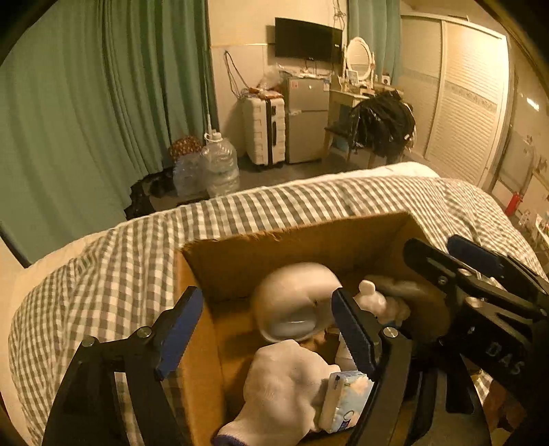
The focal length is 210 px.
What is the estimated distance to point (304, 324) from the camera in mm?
171

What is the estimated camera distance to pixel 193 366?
0.10 m

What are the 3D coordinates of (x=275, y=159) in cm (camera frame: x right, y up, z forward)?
(7.9, 65.7, 175.9)

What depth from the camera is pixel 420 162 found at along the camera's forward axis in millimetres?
2011

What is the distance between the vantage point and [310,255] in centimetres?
18.6

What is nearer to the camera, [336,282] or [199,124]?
[336,282]

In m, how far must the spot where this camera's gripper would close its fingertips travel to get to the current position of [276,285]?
0.04

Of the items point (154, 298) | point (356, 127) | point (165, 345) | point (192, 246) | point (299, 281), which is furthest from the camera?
point (356, 127)

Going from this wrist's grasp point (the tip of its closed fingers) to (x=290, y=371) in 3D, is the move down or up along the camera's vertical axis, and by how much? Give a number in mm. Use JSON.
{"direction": "down", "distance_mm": 71}

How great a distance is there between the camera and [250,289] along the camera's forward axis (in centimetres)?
20.8

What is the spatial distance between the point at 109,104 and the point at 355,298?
2.08m

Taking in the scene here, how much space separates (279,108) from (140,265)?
159.7 cm

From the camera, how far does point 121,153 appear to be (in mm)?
1447

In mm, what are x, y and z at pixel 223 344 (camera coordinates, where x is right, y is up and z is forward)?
(-44, -112, 192)

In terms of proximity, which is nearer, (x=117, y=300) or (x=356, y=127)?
(x=117, y=300)

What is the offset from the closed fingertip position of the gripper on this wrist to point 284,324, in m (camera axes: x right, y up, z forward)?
(0.016, -0.040, 0.033)

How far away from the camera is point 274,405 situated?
0.11 m

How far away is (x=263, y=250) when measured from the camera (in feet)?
0.53

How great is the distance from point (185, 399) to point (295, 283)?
116 mm

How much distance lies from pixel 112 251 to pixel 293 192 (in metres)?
0.30

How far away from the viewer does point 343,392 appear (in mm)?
117

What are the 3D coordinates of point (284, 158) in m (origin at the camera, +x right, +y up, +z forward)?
(0.166, 0.676, 1.788)

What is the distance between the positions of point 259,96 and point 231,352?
67.83 inches

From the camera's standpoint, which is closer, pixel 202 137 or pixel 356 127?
pixel 356 127

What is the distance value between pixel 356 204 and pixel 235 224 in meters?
0.20

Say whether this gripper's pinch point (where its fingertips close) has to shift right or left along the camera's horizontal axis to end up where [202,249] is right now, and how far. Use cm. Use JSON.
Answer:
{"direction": "left", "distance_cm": 4.4}

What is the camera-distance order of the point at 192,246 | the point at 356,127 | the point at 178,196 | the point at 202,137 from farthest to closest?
the point at 202,137
the point at 178,196
the point at 356,127
the point at 192,246
